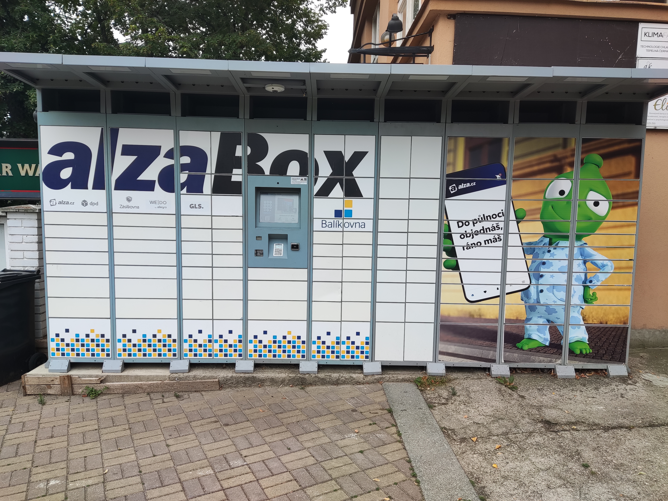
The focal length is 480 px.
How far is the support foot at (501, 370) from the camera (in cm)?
446.6
